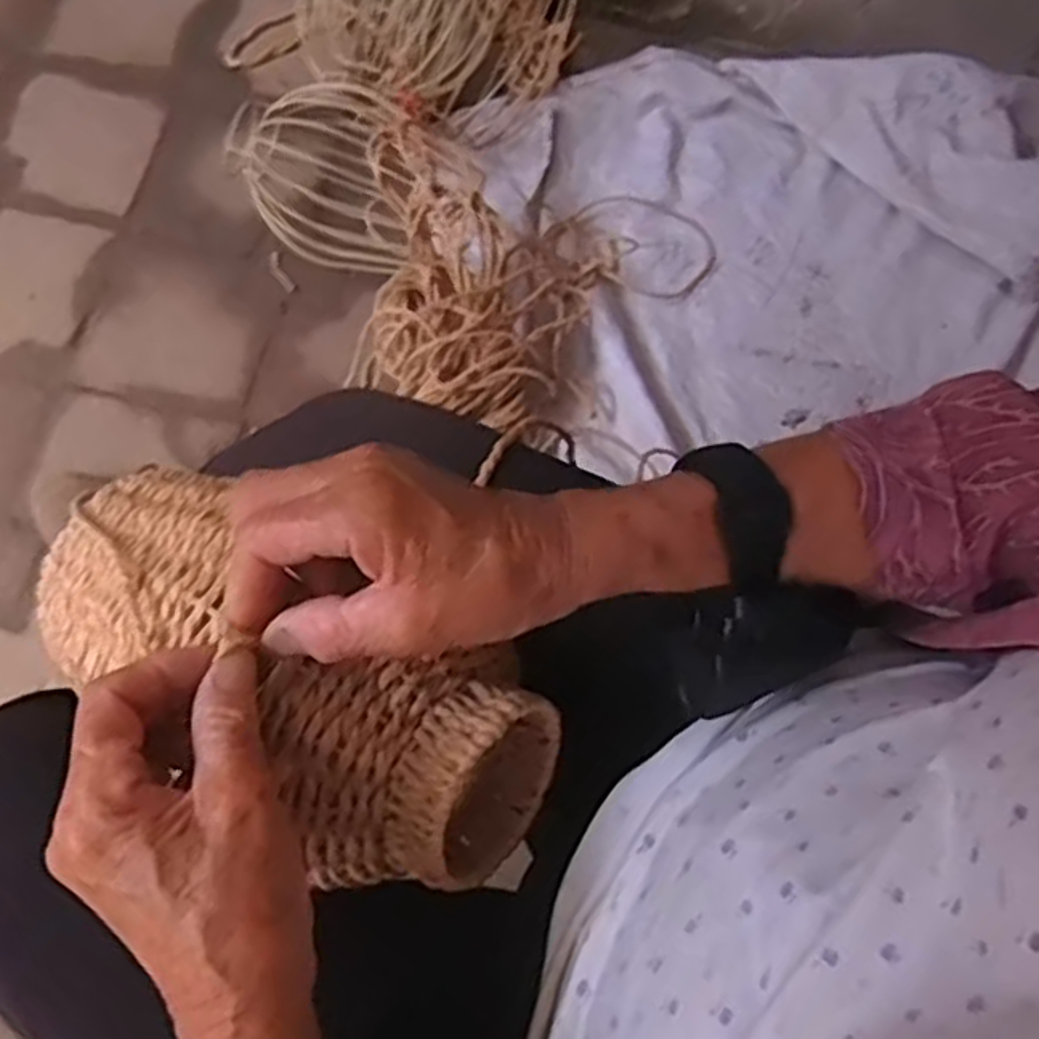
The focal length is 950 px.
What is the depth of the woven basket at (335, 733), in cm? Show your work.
Endpoints: (49, 545), (527, 832)
True size ≈ 24.7 cm
Apparent size = √((527 − 49)² + (832 − 545)²) = 558 px
Distance from the camera = focal length × true size / apparent size = 950 × 24.7 / 558 = 42.1 cm
